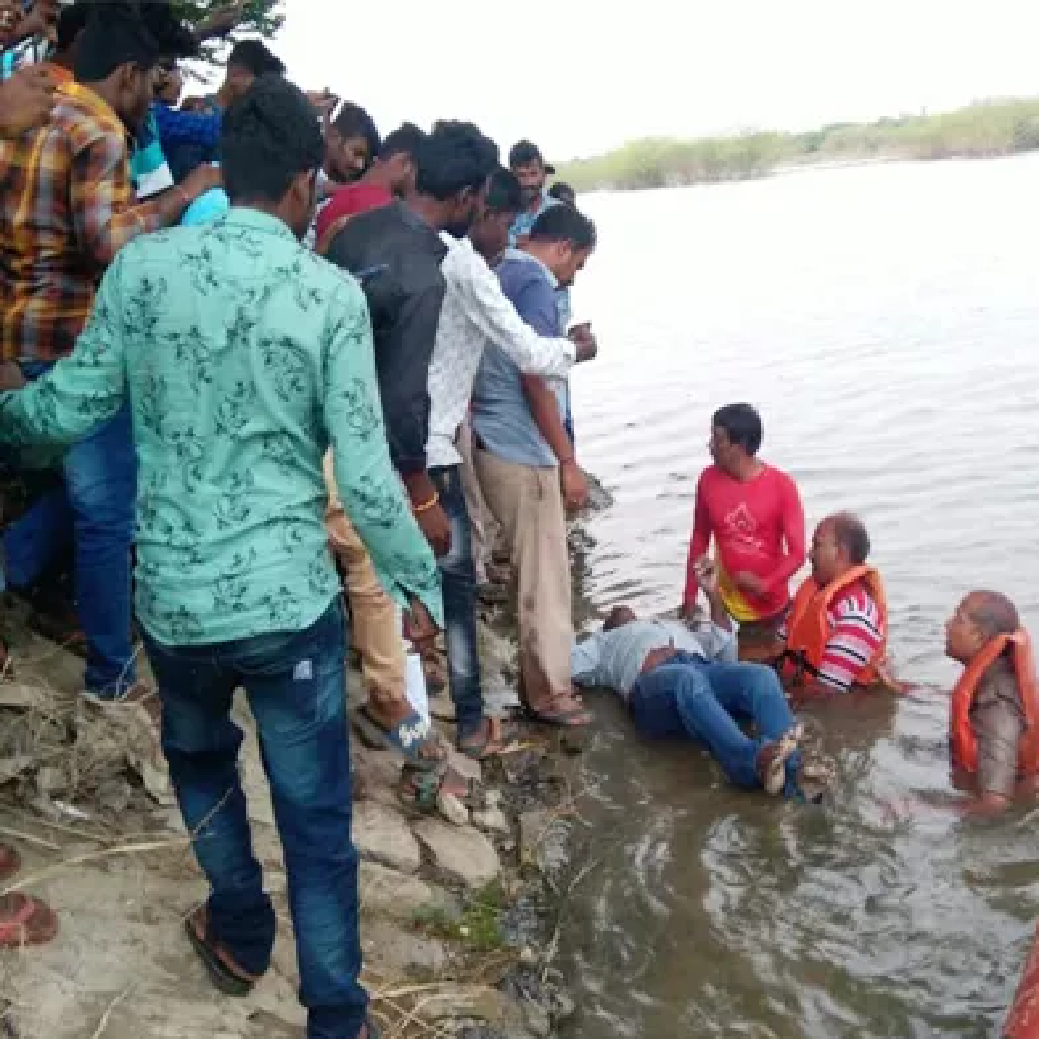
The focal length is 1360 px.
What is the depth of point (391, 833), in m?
4.211
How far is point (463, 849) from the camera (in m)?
4.375
